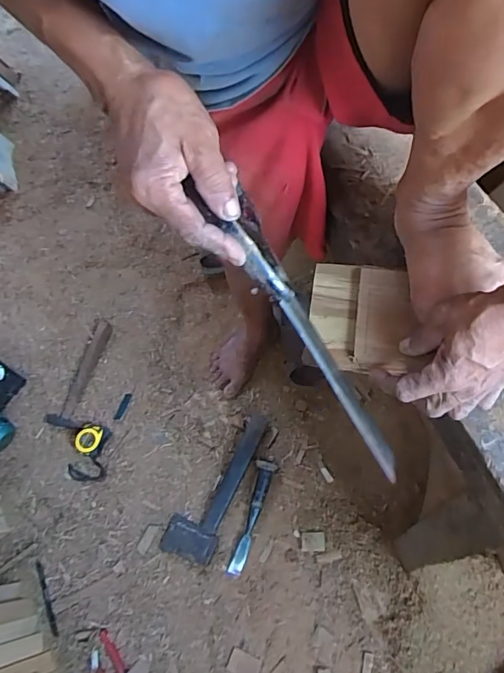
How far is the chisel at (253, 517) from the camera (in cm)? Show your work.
Endpoints: (267, 460), (236, 576)
Physical size ≈ 26.3 cm
Apparent size = √((267 − 236)² + (576 − 460)²) = 120 px
Focal length ≈ 470 px
Depth = focal length × physical size ÷ apparent size = 470 × 26.3 ÷ 120 = 103.0 cm
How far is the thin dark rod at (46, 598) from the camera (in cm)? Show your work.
Endpoints: (38, 560), (55, 637)
Physical size ≈ 16.4 cm
Apparent size = √((55 − 38)² + (637 − 560)²) = 79 px
Depth = focal length × physical size ÷ apparent size = 470 × 16.4 ÷ 79 = 97.6 cm
